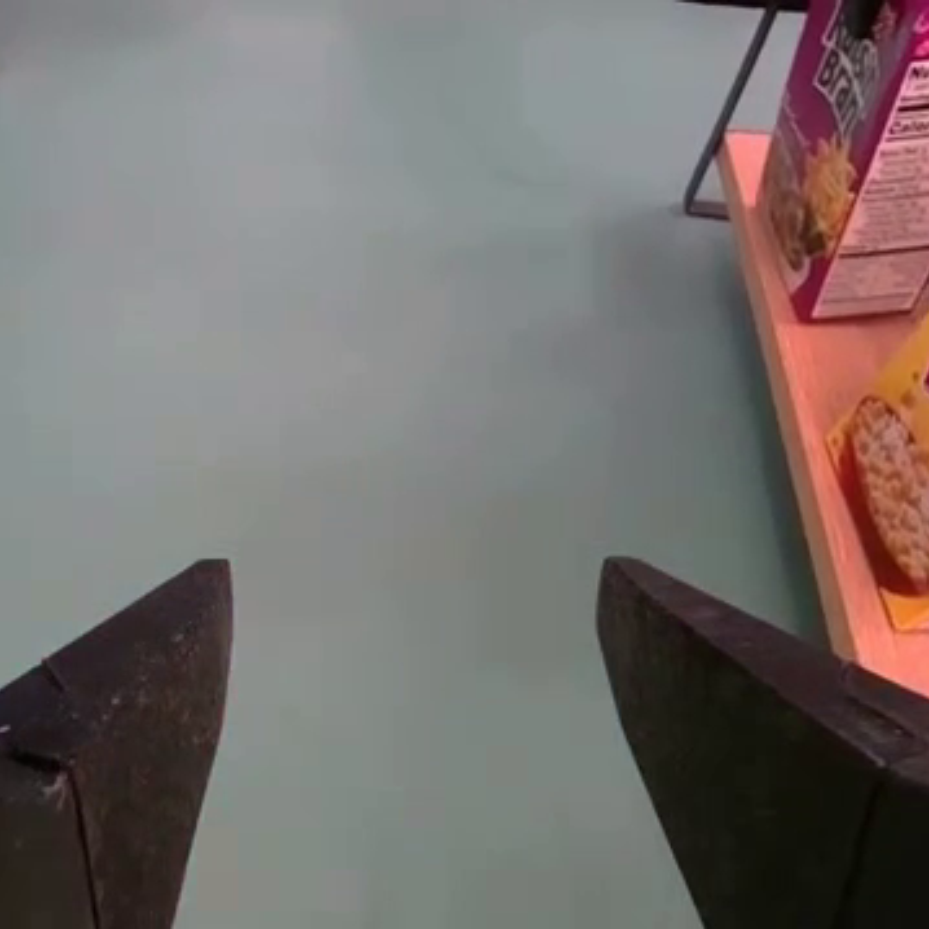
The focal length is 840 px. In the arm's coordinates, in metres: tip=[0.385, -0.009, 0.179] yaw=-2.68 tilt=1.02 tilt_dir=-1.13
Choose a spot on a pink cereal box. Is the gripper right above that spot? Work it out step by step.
Pink cereal box: pixel (899, 117)
Spot straight below the gripper: (376, 888)
Gap right in the image ≈ 0.153 m
Gap up in the image ≈ 0.185 m
Image right, in the arm's axes = (cos(yaw), sin(yaw)) = (cos(-2.68), sin(-2.68)) = (-0.895, -0.445)
Image up, in the arm's axes = (-sin(yaw), cos(yaw)) = (0.445, -0.895)
Move = gap right * image right + gap up * image up = 0.153 * (-0.895, -0.445) + 0.185 * (0.445, -0.895) = (-0.055, -0.234) m
Goal = tip + move = (0.385, -0.009) + (-0.055, -0.234) = (0.330, -0.243) m
Distance to move = sqrt((-0.055)^2 + (-0.234)^2) = 0.240 m
Lined up (within 0.02 m)? 0.240 >= 0.02, so no
